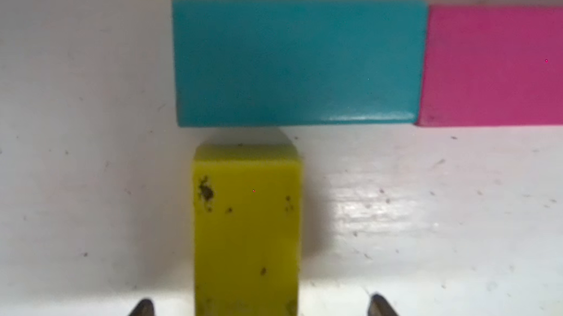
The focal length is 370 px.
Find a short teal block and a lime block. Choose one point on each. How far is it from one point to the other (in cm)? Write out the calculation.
Short teal block: at (297, 62), depth ≈ 8.6 cm
Lime block: at (245, 226), depth ≈ 9.4 cm
Gap in the image plane ≈ 4.0 cm
Depth gap = 9.4 − 8.6 = 0.8 cm
Distance = √(gap in the image plane² + depth gap²) = √(4.0² + 0.8²) = 4.1 cm
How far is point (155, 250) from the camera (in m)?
0.110
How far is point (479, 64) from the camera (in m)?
0.088
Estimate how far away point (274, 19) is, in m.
0.084
